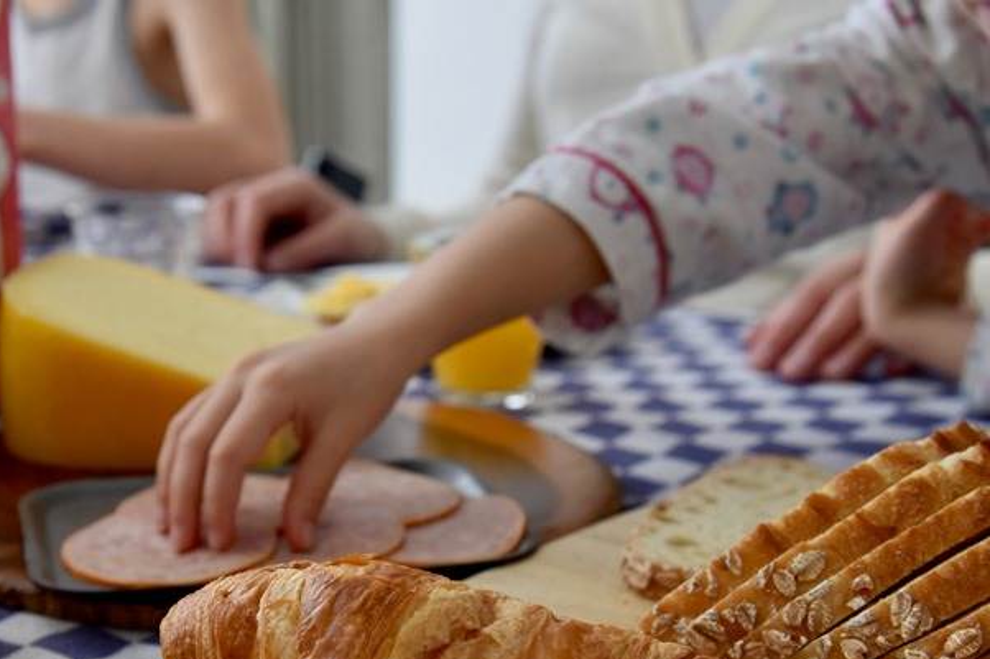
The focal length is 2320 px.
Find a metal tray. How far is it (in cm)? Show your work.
Pixel: (107, 493)
Endpoints: (23, 528), (546, 503)
Size in pixels = √((546 - 23)² + (528 - 503)²) = 524 px
Actual size ≈ 19.4 cm
Distance from the camera = focal length · actual size / size in pixels = 2320 · 19.4 / 524 = 85.9 cm
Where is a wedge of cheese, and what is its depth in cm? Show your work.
Pixel: (115, 359)
Endpoints: (0, 385), (309, 322)
Size in pixels = √((309 - 0)² + (385 - 322)²) = 315 px
Actual size ≈ 13.0 cm
Distance from the camera = focal length · actual size / size in pixels = 2320 · 13.0 / 315 = 95.7 cm
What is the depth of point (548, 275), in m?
0.885
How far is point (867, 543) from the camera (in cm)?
68.5
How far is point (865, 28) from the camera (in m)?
0.945
